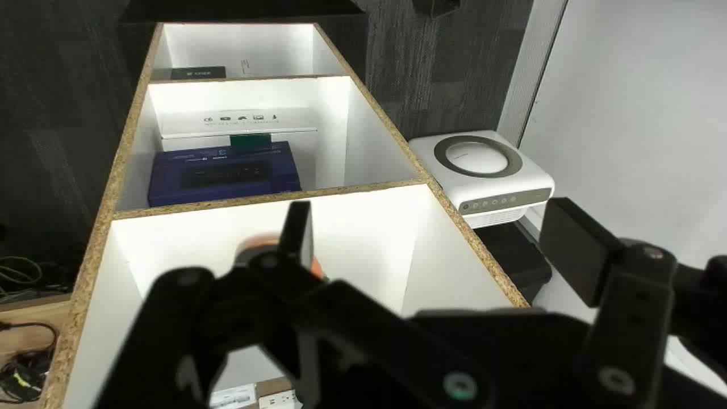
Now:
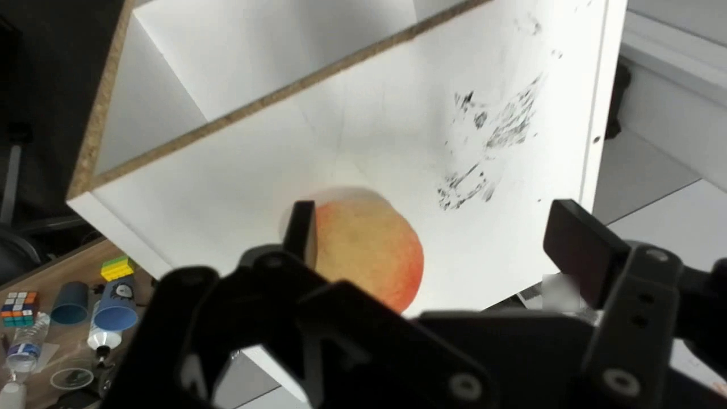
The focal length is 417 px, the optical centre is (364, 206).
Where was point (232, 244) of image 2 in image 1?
out of view
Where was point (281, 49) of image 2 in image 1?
hidden
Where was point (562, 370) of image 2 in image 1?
on the gripper
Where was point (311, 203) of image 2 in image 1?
moved
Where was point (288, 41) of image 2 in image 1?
hidden
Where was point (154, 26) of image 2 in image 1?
[140, 230]
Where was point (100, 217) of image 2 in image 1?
out of view
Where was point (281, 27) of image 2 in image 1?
hidden
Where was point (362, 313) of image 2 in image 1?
on the gripper
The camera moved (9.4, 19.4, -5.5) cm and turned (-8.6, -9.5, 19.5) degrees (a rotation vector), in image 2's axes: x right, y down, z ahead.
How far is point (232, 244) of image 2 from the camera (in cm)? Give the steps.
Same point in image 1: out of view, so can't triangulate
Depth by eye ≈ 29.2 cm
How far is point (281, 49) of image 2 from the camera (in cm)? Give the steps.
Same point in image 1: hidden, so can't triangulate
Depth by eye ≈ 47.3 cm
